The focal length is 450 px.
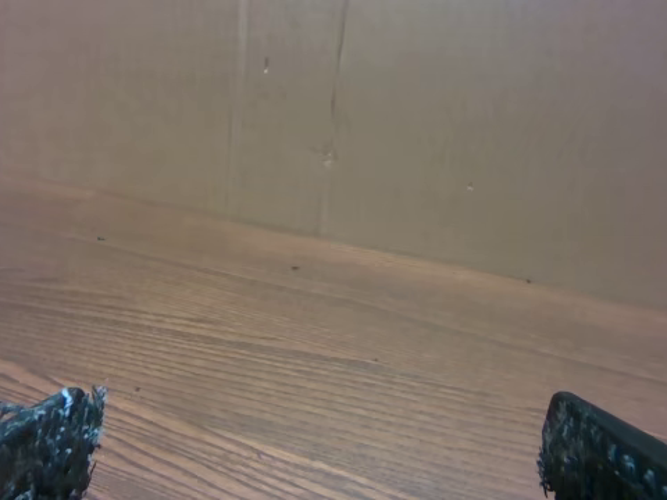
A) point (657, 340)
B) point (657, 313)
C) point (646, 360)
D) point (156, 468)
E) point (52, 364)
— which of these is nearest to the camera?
point (156, 468)

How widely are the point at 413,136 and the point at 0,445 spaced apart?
1.839 feet

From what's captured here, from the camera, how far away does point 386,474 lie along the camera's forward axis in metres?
0.303

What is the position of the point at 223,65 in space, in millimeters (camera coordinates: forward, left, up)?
(612, 151, 252)

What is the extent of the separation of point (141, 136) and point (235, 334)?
1.360 feet

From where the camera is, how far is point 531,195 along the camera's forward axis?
1.852ft

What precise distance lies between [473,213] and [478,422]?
307 mm

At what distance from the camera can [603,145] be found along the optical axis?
1.719ft

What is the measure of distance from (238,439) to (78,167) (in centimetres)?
61.2

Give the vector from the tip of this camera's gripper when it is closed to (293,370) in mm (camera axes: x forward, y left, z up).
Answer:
(295, 33, -69)

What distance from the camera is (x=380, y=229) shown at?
0.634 m

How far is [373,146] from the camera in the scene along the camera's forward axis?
595mm

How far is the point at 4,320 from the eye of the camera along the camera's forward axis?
0.406 meters

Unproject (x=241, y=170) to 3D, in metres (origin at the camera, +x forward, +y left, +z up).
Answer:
(0.659, 0.136, 0.117)

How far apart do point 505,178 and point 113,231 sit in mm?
517

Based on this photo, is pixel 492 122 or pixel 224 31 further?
pixel 224 31

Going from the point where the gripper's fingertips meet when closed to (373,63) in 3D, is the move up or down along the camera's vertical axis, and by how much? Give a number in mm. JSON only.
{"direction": "up", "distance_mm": 267}

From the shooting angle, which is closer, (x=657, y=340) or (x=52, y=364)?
(x=52, y=364)

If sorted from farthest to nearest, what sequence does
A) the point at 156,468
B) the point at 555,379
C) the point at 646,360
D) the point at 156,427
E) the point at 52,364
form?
the point at 646,360 → the point at 555,379 → the point at 52,364 → the point at 156,427 → the point at 156,468

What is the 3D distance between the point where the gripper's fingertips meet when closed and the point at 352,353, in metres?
0.330

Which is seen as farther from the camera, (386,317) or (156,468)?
(386,317)

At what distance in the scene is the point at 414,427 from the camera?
1.131 feet

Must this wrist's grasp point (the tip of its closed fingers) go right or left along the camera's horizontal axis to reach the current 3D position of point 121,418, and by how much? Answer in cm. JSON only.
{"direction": "left", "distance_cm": 15.1}

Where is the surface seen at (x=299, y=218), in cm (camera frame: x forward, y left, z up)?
(66.1, 5.0, 4.6)

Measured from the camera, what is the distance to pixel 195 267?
53.5cm

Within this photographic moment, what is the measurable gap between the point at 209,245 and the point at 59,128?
362mm

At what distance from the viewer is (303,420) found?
33.8 centimetres
